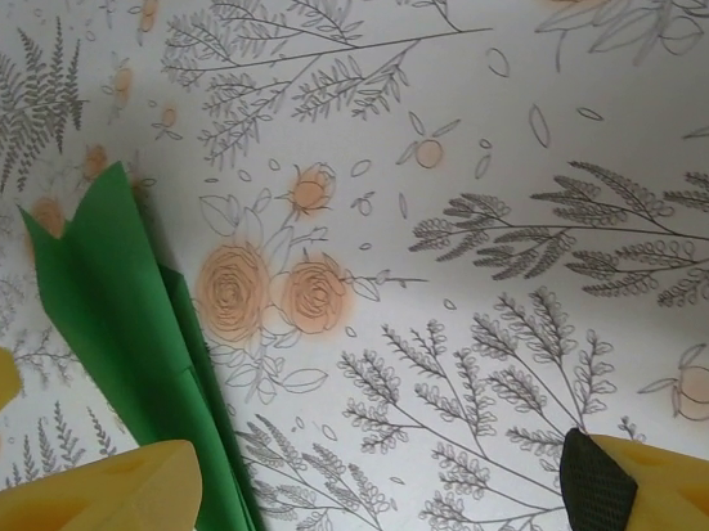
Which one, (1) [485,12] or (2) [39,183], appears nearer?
(1) [485,12]

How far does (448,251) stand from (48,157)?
24.4 cm

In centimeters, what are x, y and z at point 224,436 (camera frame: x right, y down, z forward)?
(-5.2, 6.9, 20.4)

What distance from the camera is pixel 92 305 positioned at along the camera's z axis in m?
0.238

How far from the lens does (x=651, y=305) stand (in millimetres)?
126

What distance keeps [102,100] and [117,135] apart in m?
0.024

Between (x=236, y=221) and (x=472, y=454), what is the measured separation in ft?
0.412

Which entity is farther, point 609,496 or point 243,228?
point 243,228

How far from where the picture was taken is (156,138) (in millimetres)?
235

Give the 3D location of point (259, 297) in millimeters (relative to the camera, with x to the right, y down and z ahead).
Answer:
(-37, 13, 198)

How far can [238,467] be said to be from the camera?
200mm

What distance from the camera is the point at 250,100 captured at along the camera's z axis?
0.672 ft

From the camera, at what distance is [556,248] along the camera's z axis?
0.457 feet

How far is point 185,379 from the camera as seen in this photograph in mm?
205

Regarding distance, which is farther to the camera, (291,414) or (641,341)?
(291,414)

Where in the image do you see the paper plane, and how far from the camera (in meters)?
(117, 302), 0.228 meters

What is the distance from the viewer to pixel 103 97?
25.9 cm

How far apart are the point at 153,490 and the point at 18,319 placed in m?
0.273
